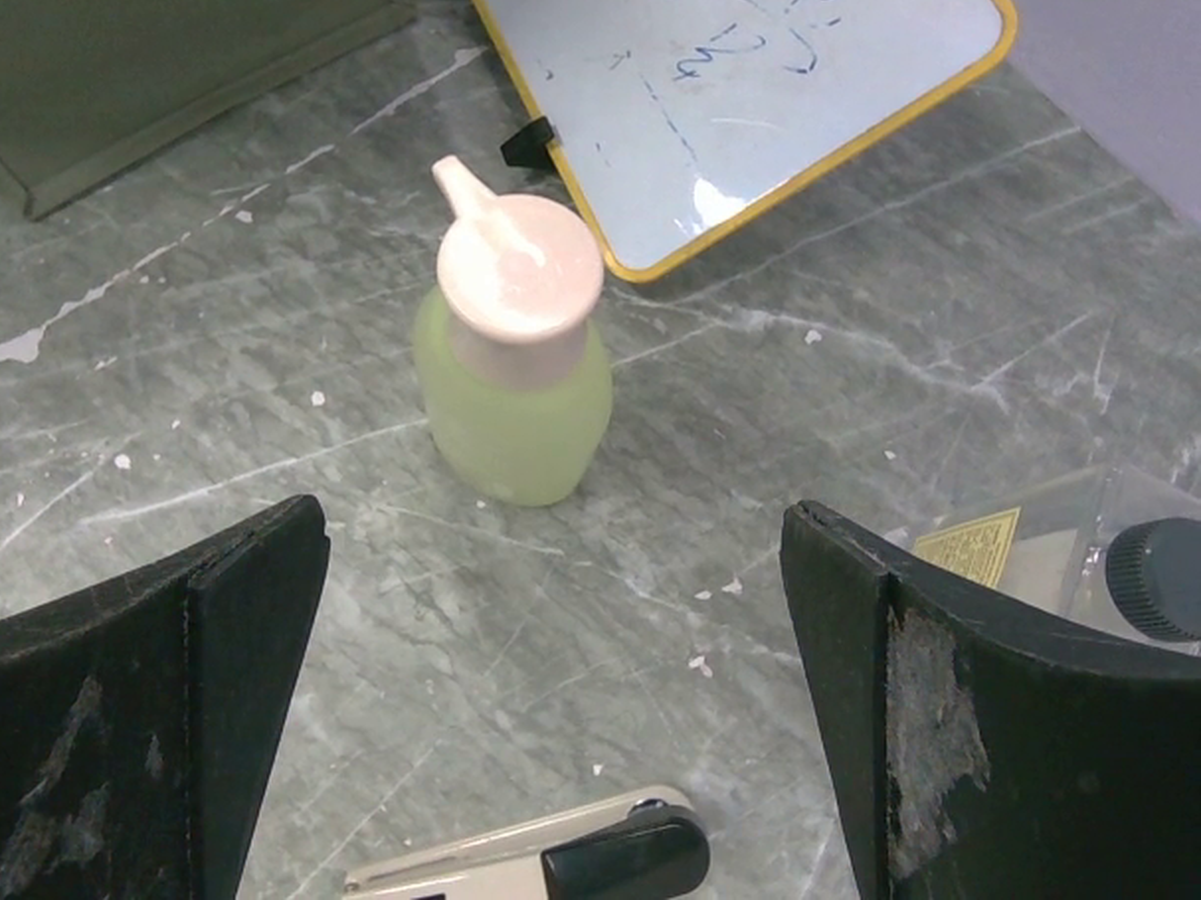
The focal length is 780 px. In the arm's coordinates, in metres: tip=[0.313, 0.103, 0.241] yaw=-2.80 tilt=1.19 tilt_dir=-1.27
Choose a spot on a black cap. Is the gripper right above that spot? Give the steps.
Black cap: pixel (1154, 558)
Going straight down, the gripper lands at: (521, 604)
Offset right in the picture ≈ 0.177 m
Offset up in the picture ≈ 0.002 m
Picture right, in the arm's axes = (cos(yaw), sin(yaw)) = (cos(-2.80), sin(-2.80)) = (-0.942, -0.335)
Picture up, in the arm's axes = (-sin(yaw), cos(yaw)) = (0.335, -0.942)
Move = offset right × picture right + offset up × picture up = 0.177 × (-0.942, -0.335) + 0.002 × (0.335, -0.942) = (-0.166, -0.061) m
Goal = tip + move = (0.313, 0.103) + (-0.166, -0.061) = (0.147, 0.042) m
Distance to move = √((-0.166)² + (-0.061)²) = 0.177 m
Lined up (within 0.02 m)? 0.177 ≥ 0.02, so no
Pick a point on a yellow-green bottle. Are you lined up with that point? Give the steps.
Yellow-green bottle: pixel (513, 366)
Going straight down, the gripper lands at: (521, 604)
Offset right in the picture ≈ -0.010 m
Offset up in the picture ≈ 0.058 m
Picture right, in the arm's axes = (cos(yaw), sin(yaw)) = (cos(-2.80), sin(-2.80)) = (-0.942, -0.335)
Picture up, in the arm's axes = (-sin(yaw), cos(yaw)) = (0.335, -0.942)
Move = offset right × picture right + offset up × picture up = -0.010 × (-0.942, -0.335) + 0.058 × (0.335, -0.942) = (0.029, -0.051) m
Goal = tip + move = (0.313, 0.103) + (0.029, -0.051) = (0.342, 0.052) m
Distance to move = √(0.029² + (-0.051)²) = 0.059 m
Lined up (within 0.02 m)? 0.059 ≥ 0.02, so no
